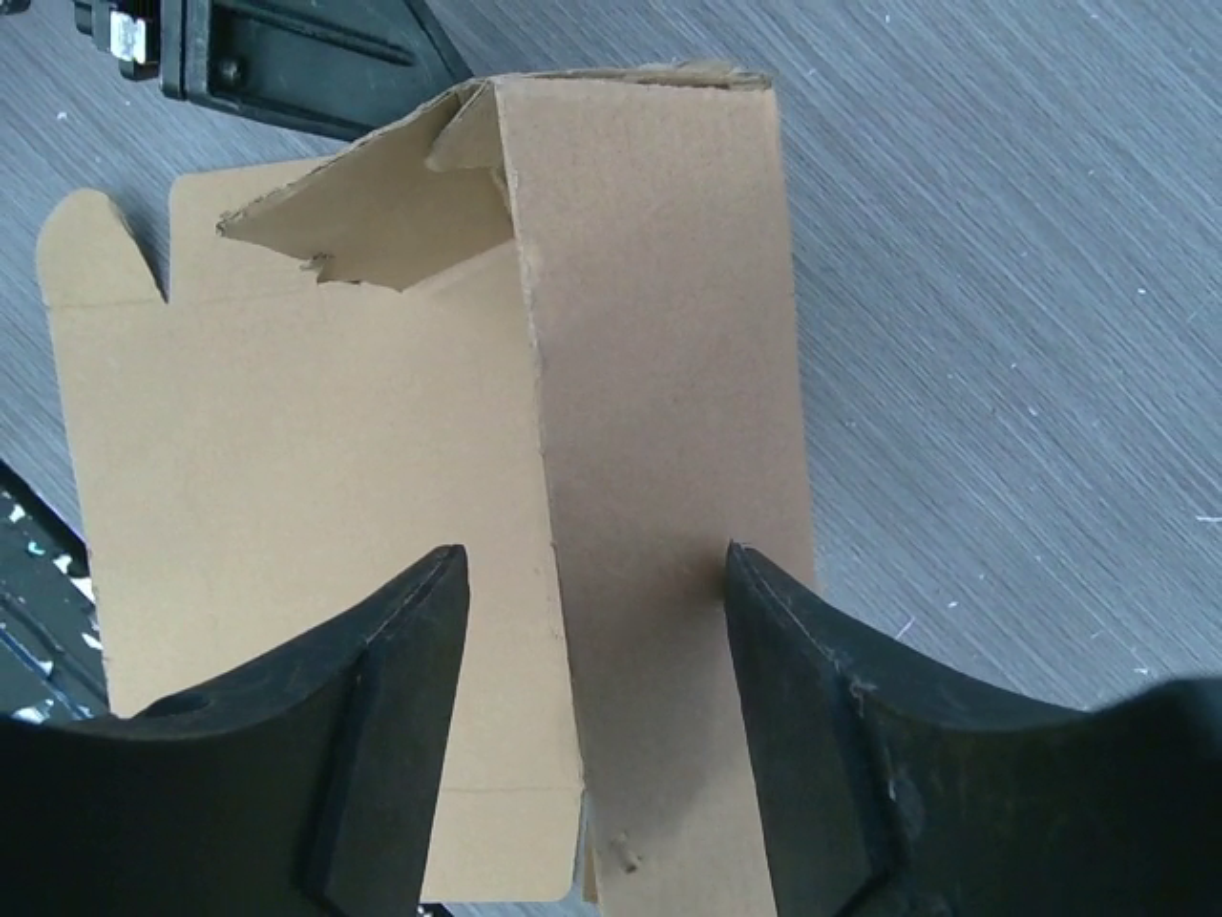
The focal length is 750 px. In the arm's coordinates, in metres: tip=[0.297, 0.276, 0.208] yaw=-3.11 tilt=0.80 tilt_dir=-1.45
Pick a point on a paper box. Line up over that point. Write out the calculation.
Paper box: at (545, 377)
Going straight down, the gripper lands at: (589, 557)
Gap right in the image ≈ -0.006 m
Gap up in the image ≈ 0.035 m
Image right, in the arm's axes = (cos(yaw), sin(yaw)) = (cos(-3.11), sin(-3.11)) = (-1.000, -0.032)
Image up, in the arm's axes = (-sin(yaw), cos(yaw)) = (0.032, -1.000)
Move = gap right * image right + gap up * image up = -0.006 * (-1.000, -0.032) + 0.035 * (0.032, -1.000) = (0.007, -0.035) m
Target = tip + move = (0.297, 0.276) + (0.007, -0.035) = (0.304, 0.241) m
Length of the move = sqrt(0.007^2 + (-0.035)^2) = 0.036 m
Lined up to begin with (within 0.02 m)? 0.036 >= 0.02, so no
